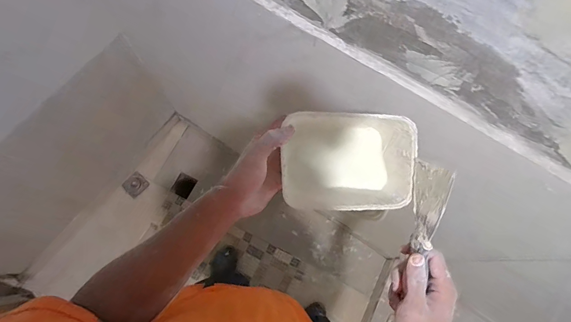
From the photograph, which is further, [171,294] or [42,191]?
[42,191]

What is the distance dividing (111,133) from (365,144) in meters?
1.259

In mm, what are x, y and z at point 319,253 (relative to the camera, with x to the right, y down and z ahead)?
(157, 431, 1461)

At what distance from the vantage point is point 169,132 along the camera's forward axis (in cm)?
156.2

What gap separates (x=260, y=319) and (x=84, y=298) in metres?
0.219

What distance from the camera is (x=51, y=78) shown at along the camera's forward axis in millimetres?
1007

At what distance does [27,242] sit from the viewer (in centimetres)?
130.9

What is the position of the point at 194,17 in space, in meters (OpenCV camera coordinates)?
(-0.390, -0.617, 1.347)

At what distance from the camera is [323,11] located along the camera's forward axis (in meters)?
0.466

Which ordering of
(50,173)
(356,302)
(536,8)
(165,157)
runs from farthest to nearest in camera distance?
1. (165,157)
2. (356,302)
3. (50,173)
4. (536,8)

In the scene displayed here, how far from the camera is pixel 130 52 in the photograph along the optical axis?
3.951ft

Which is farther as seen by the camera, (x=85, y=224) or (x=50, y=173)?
(x=85, y=224)

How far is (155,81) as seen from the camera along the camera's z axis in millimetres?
1386

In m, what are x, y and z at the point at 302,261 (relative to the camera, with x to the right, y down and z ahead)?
(0.079, 0.468, 1.461)

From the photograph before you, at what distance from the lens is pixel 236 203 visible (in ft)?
1.269

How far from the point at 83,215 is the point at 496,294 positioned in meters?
1.822

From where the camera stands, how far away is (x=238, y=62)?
1.601 m

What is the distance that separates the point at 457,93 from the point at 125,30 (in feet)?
3.777

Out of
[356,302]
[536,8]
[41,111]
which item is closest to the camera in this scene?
[536,8]

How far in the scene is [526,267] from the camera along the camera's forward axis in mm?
1230

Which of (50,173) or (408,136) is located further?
(50,173)

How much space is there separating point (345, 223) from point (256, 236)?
0.423 meters

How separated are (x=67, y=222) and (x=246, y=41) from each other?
1.184 metres
